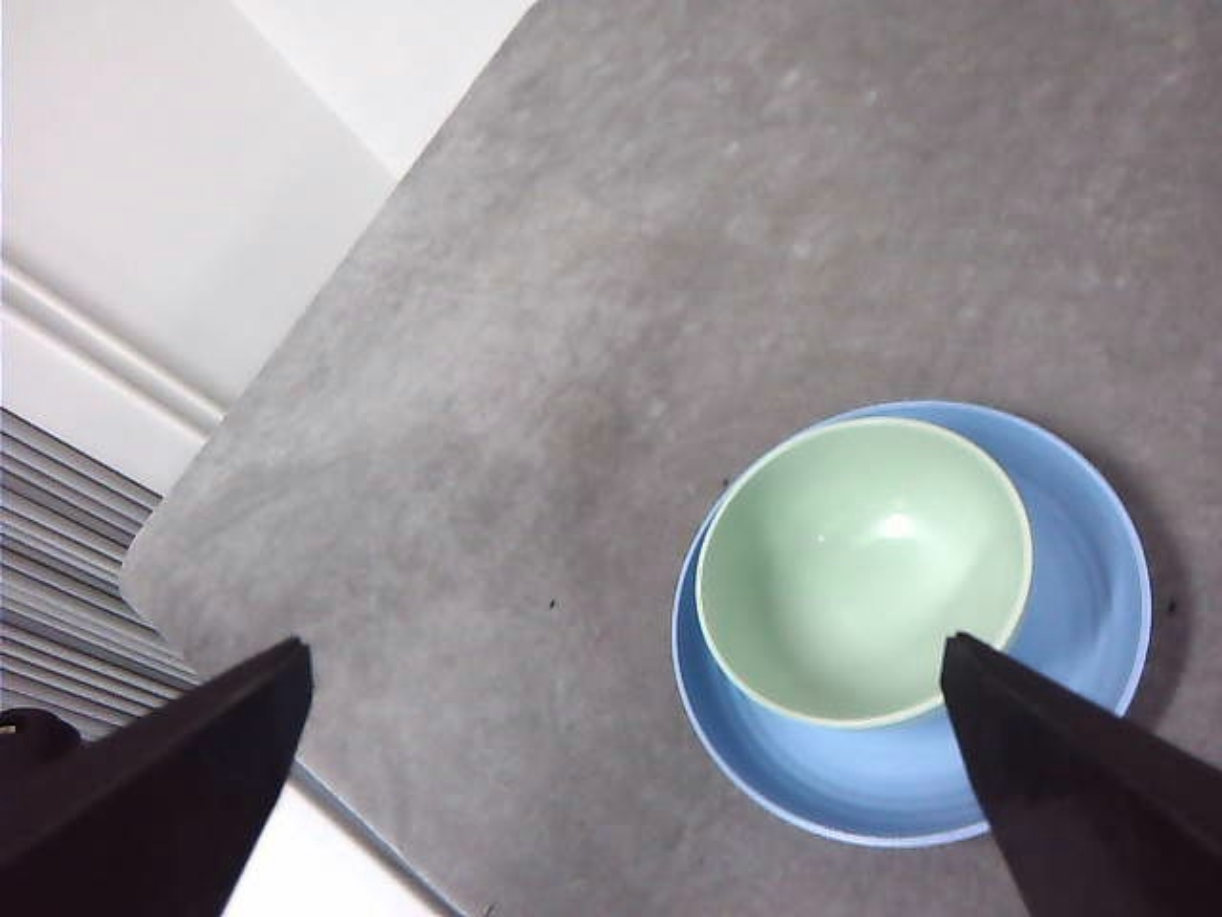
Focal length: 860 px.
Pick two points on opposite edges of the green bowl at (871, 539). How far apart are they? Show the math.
Real size ≈ 13.4 cm
Opposite edges: (697, 573), (1030, 573)
Apparent size = 1030 - 697 = 333 px
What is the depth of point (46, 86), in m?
1.162
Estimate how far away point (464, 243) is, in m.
0.763
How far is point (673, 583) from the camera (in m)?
0.458
